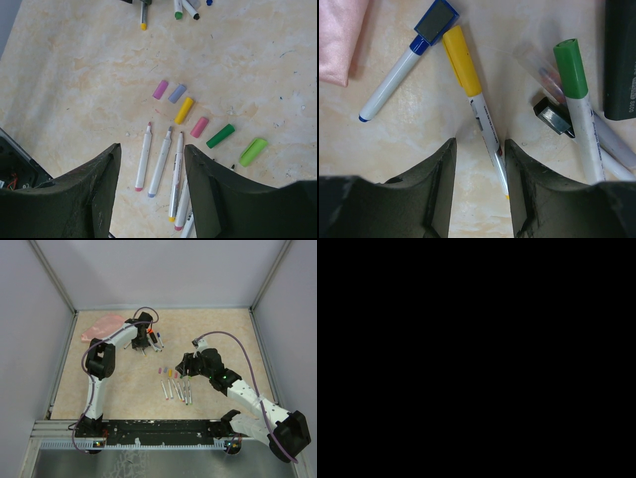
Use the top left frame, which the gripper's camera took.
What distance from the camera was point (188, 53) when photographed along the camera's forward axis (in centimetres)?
30.5

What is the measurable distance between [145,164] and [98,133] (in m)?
0.12

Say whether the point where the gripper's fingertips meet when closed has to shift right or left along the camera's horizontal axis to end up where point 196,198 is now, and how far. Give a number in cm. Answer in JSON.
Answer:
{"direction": "right", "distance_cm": 2.5}

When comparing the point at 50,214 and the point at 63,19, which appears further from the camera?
the point at 63,19

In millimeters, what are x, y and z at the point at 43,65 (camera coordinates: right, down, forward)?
(-279, -135, 468)

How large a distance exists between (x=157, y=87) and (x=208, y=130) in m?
0.11

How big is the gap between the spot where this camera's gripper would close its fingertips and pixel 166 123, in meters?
0.16

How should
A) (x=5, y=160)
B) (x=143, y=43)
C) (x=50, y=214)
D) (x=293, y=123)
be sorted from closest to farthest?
(x=50, y=214), (x=293, y=123), (x=143, y=43), (x=5, y=160)

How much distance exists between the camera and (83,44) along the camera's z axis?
0.41 meters

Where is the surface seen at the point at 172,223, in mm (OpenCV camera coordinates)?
(20, 151, 284)

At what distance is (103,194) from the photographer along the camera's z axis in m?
0.10

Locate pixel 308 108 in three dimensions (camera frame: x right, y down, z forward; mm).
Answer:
(178, -15, 229)

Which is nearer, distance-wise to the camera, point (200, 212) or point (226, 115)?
point (200, 212)

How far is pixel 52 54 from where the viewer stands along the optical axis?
45.7 centimetres

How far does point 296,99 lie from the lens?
0.771 feet

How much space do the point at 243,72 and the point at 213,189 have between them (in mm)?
229

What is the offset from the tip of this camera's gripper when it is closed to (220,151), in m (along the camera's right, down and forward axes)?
(0.089, 0.022, 0.117)

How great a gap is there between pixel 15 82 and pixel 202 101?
512 mm

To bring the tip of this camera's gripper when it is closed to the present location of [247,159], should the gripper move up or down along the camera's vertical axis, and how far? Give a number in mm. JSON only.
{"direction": "down", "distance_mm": 29}

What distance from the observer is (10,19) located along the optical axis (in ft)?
1.90

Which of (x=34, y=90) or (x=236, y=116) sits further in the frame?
(x=34, y=90)

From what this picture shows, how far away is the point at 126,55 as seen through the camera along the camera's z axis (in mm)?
359

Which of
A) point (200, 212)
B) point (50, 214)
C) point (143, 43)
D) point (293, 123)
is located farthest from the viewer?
point (143, 43)

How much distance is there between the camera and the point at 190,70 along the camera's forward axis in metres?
0.30

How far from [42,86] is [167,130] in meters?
0.34

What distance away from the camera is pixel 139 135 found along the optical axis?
32.7cm

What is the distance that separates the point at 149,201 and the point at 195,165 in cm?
22.1
